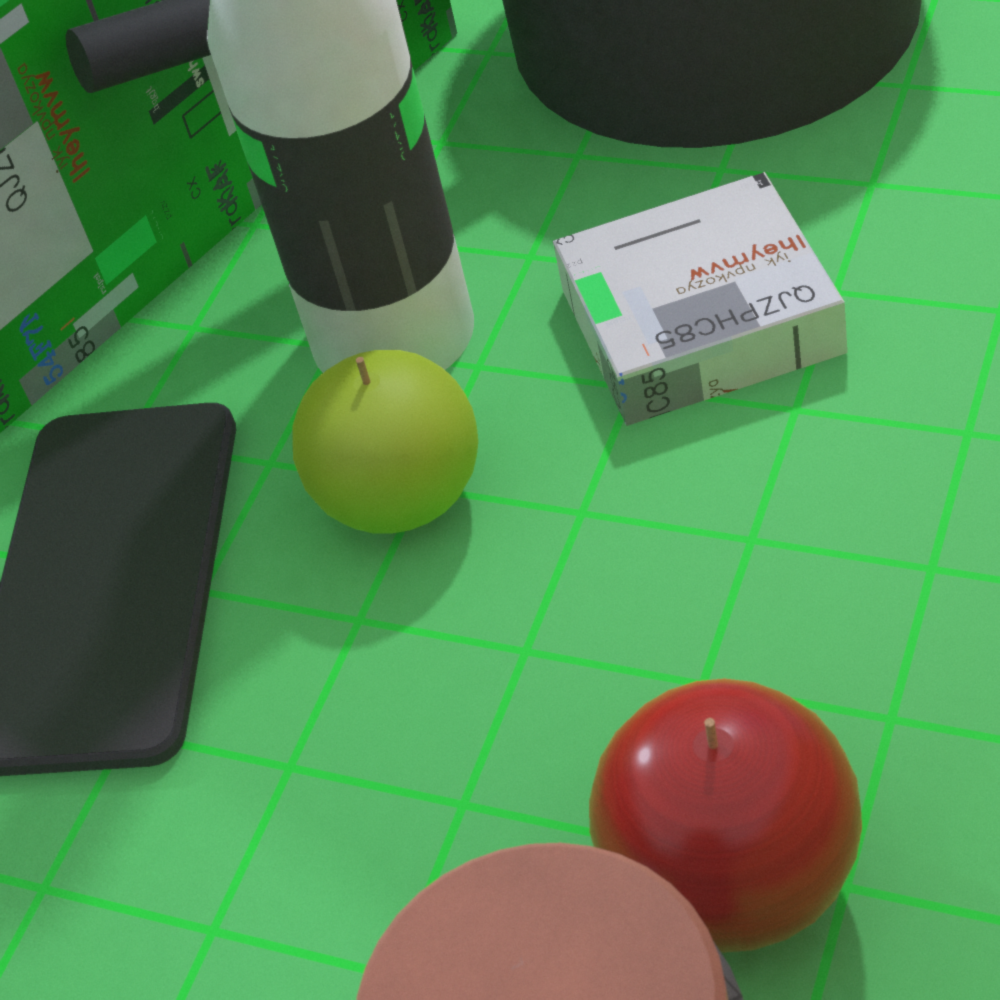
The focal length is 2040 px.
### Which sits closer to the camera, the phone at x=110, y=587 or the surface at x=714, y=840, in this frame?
the surface at x=714, y=840

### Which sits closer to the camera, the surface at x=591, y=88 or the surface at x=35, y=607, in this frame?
the surface at x=35, y=607

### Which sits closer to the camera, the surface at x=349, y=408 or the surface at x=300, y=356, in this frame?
the surface at x=349, y=408

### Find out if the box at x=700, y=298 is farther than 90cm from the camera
no

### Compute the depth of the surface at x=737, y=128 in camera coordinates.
76.5cm

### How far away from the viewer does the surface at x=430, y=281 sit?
69.0cm

